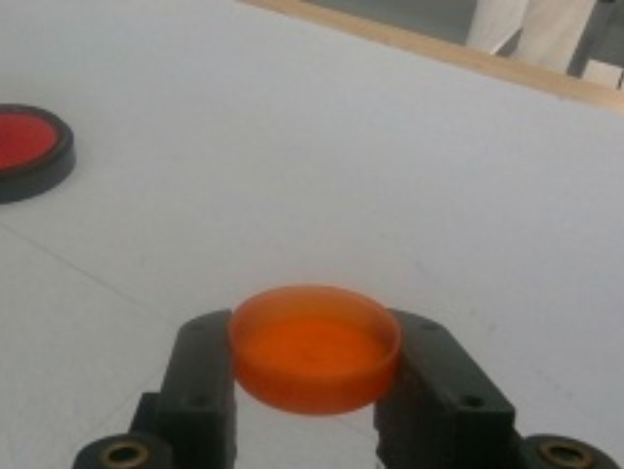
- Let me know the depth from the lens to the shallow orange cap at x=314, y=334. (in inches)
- 3.4 inches
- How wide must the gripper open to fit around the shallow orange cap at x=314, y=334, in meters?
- 0.023 meters
